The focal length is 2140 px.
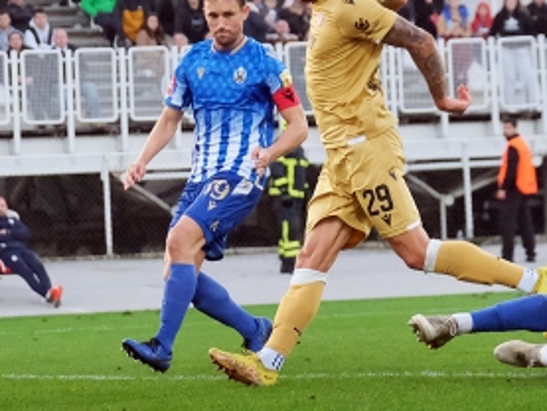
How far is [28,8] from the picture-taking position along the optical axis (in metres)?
27.6

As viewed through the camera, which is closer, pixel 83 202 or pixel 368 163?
pixel 368 163

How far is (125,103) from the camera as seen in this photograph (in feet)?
85.7

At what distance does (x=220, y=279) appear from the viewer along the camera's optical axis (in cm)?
2314

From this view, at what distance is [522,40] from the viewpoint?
2730cm

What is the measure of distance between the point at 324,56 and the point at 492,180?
57.9 feet

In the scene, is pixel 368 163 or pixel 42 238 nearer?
pixel 368 163

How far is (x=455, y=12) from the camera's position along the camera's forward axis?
2851 centimetres

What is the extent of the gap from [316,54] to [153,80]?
15.7 m

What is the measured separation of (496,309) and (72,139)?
16545mm

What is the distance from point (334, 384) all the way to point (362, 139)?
1.20 meters

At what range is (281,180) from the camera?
78.8 feet

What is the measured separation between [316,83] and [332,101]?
0.41 ft

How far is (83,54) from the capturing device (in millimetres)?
25826

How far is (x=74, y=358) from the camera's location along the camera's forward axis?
43.5 ft

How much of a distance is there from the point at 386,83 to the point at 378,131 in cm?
1625

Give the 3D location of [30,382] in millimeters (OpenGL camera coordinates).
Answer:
(-1281, -932, -11267)

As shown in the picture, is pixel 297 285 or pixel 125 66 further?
pixel 125 66

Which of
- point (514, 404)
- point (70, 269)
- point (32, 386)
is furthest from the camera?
point (70, 269)

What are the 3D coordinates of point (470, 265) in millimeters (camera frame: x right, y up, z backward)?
(985, -300, -10708)

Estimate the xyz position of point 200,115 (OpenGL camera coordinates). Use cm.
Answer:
(-39, 48, -1150)

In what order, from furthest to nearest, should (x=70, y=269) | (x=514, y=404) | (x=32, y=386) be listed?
1. (x=70, y=269)
2. (x=32, y=386)
3. (x=514, y=404)

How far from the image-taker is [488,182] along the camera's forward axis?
28.1m
